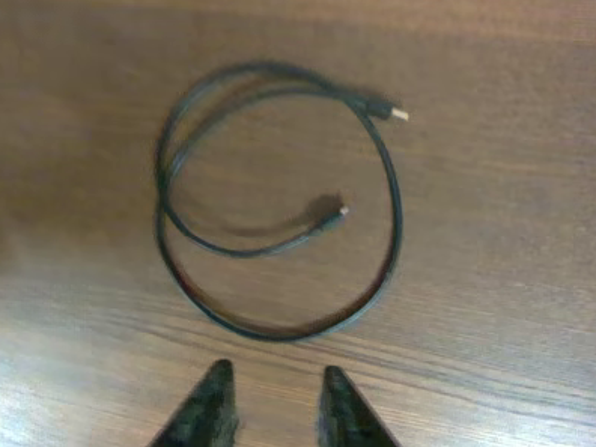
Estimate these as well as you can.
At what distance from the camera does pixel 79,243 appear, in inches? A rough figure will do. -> 16
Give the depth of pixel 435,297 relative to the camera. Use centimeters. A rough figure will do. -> 37
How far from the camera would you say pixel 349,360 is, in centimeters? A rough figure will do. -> 38
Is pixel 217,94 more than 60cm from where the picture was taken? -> no
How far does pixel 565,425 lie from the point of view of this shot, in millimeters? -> 364
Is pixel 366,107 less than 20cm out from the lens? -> no
